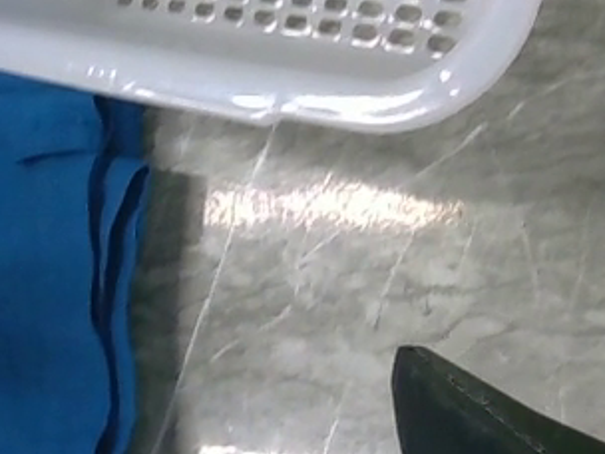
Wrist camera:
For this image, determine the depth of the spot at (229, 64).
9.3 inches
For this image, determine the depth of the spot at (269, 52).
13.5 inches
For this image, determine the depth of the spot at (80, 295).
13.4 inches
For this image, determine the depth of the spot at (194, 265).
14.0 inches
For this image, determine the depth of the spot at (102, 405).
13.1 inches
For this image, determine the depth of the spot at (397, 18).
12.6 inches
